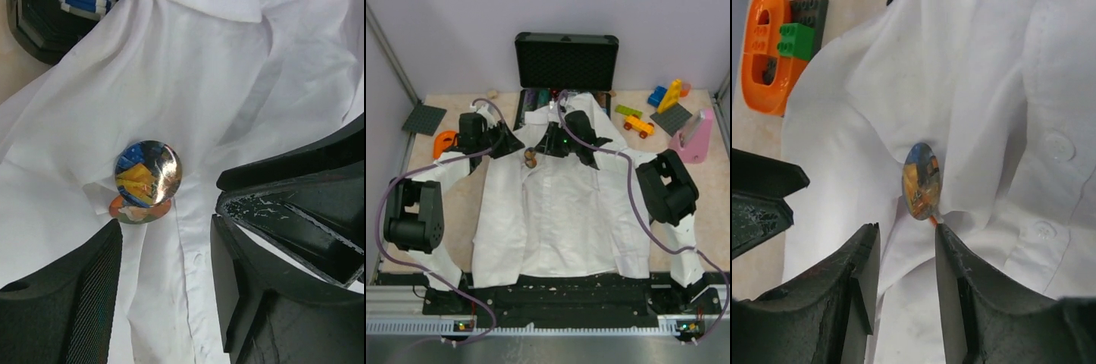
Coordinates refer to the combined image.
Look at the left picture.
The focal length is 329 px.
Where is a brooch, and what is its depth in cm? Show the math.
Position in the image: (147, 174)
Endpoints: (149, 140), (149, 208)
Apparent size = 208 − 140 = 68 px
Actual size ≈ 4.3 cm
Distance from the camera = focal length × actual size / apparent size = 329 × 4.3 / 68 = 20.8 cm
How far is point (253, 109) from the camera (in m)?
0.235
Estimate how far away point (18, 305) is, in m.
0.046
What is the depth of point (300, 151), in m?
0.197
